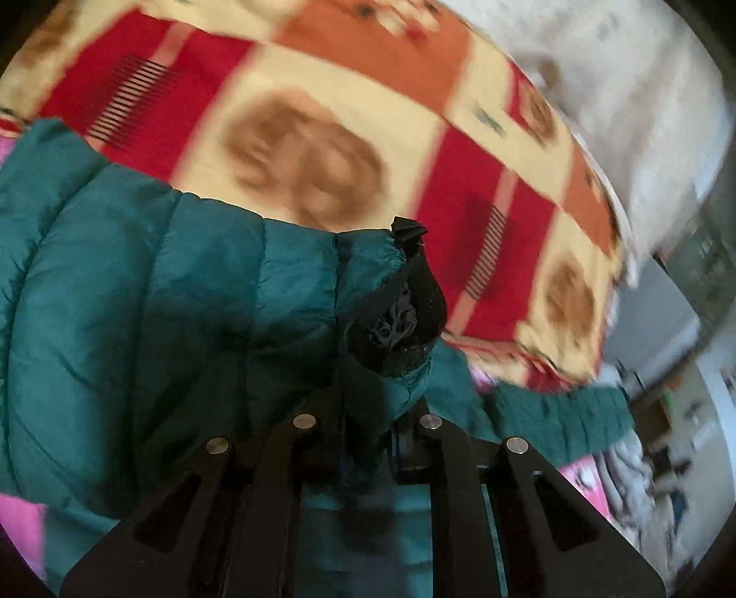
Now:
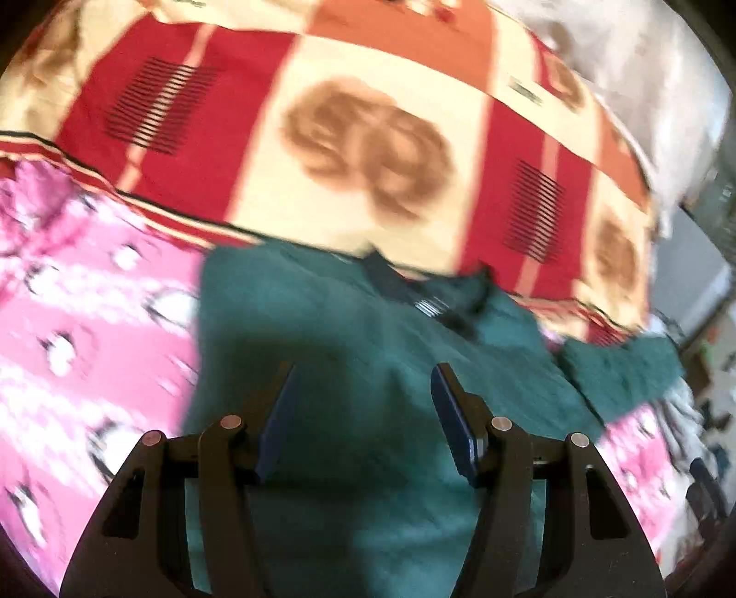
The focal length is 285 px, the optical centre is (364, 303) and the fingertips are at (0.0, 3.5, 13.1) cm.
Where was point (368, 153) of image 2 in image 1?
[299, 171]
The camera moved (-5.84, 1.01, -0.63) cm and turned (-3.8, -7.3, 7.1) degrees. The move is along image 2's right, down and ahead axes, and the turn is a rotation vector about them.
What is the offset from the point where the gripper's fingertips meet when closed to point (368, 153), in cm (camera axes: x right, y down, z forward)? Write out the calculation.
In image 1: (299, 171)
Lens distortion: too large to triangulate
Depth ≈ 28.3 cm
Right of the camera ≈ 0.4 cm
Down from the camera ≈ -16.5 cm
Offset = (right, down, depth) − fingertips = (0.4, -16.5, 28.3) − (0.0, 3.5, 13.1) = (0.4, -20.0, 15.2) cm
Between the fingers? no
